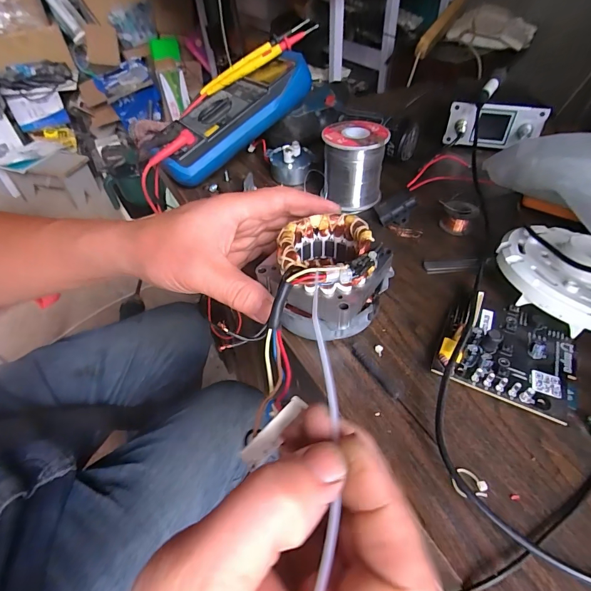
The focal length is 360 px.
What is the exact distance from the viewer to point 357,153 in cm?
31.9

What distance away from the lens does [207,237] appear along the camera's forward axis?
236mm

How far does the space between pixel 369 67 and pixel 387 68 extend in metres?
0.099

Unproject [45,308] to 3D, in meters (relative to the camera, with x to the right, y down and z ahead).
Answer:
(-0.902, 0.046, 1.295)

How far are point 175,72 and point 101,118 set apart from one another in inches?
20.25

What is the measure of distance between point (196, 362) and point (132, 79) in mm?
1892

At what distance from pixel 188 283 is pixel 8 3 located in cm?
279.1

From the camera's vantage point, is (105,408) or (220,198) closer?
(220,198)

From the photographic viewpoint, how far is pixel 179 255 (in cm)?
22.8

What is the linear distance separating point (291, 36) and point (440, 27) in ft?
2.748

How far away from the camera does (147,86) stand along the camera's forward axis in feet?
6.090

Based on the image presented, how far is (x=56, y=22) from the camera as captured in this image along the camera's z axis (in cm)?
207.4

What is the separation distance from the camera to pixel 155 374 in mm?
549

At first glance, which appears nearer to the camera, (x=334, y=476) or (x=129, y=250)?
(x=334, y=476)

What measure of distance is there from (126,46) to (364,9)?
1.714m

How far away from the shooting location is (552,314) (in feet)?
0.790

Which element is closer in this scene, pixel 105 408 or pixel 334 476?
pixel 334 476

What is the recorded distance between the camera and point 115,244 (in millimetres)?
246

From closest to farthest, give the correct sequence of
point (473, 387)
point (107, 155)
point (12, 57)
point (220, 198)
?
point (473, 387) < point (220, 198) < point (107, 155) < point (12, 57)

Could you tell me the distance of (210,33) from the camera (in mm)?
1766

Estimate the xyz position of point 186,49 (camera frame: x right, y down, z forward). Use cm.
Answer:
(-62.2, -140.2, 204.4)

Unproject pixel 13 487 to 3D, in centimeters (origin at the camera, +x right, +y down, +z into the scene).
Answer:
(-27.7, 18.8, 35.2)

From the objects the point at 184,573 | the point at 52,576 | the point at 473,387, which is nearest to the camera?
the point at 184,573
